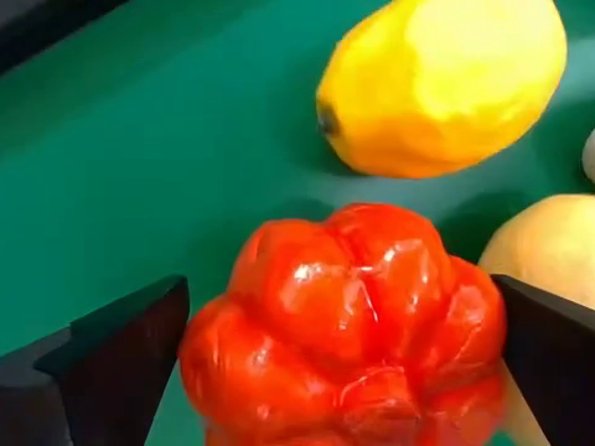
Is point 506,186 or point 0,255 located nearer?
point 0,255

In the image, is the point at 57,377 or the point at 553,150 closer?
the point at 57,377

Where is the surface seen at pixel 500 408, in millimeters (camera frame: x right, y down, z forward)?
(44, 40, 84)

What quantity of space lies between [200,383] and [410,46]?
0.242ft

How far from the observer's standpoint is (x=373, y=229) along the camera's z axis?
74 mm

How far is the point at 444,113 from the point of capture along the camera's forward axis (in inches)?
3.17

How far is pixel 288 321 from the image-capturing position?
6.6 cm

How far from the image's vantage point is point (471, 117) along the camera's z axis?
82 mm

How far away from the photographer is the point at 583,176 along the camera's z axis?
0.443 ft

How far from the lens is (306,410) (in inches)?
2.65

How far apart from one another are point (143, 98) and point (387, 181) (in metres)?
0.075

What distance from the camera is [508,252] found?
104 mm

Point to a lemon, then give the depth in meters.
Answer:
(445, 79), 0.078 meters

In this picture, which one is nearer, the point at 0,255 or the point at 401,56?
the point at 401,56

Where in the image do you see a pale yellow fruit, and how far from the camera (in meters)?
(581, 266), 0.092 meters

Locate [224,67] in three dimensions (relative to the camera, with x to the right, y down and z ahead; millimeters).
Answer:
(-20, -44, 114)

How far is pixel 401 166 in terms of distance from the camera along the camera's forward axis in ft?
0.310

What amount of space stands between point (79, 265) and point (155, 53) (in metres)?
0.063

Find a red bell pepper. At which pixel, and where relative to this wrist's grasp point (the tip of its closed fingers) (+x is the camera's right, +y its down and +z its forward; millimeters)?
[341, 316], offset (-5, -4, -43)

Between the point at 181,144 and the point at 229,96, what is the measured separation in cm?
2.0
